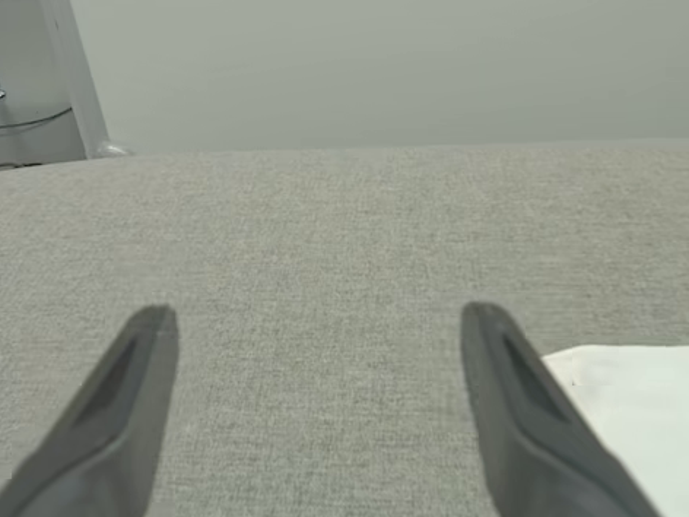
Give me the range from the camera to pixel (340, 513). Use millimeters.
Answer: 191 millimeters
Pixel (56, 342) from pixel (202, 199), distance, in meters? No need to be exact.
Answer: 0.11 meters
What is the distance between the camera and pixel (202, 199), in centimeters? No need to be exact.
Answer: 34 centimeters
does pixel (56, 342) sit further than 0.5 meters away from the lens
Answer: nope
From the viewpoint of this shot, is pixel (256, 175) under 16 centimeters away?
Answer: nope
